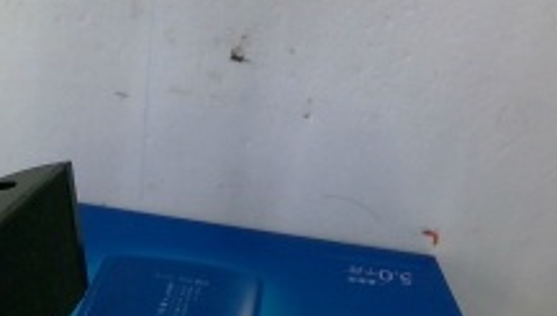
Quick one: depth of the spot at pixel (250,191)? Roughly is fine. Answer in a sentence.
The spot at pixel (250,191) appears at a camera distance of 28 cm.
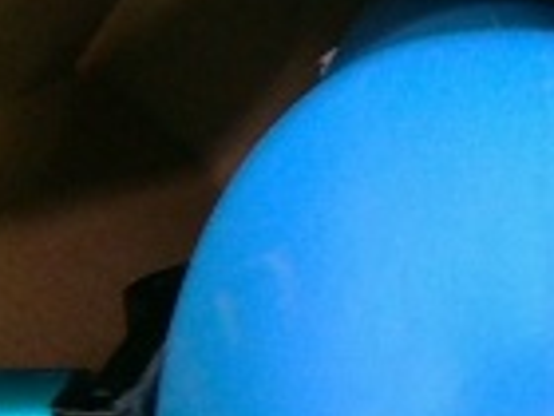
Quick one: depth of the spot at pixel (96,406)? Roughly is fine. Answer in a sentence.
The spot at pixel (96,406) appears at a camera distance of 8 cm.
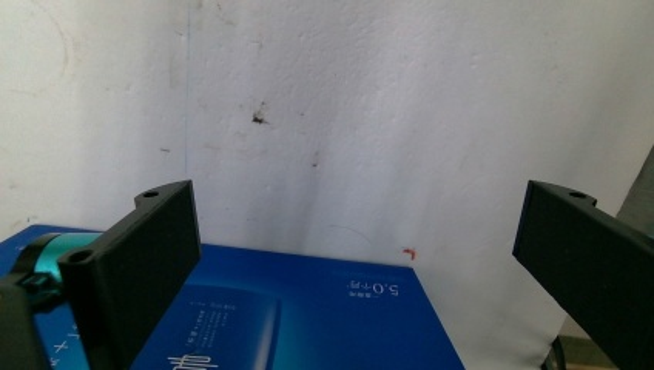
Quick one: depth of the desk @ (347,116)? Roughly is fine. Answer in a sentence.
The desk @ (347,116) appears at a camera distance of 20 cm.
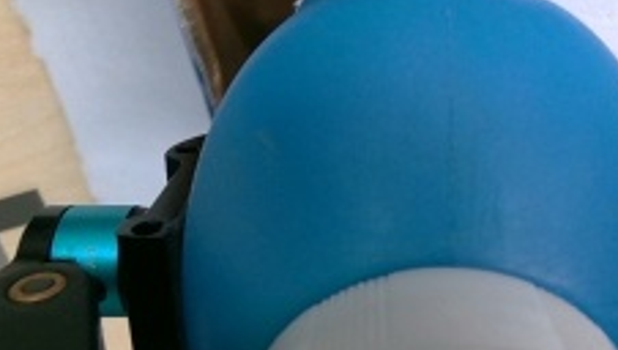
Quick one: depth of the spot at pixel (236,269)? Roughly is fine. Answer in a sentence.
The spot at pixel (236,269) appears at a camera distance of 7 cm.
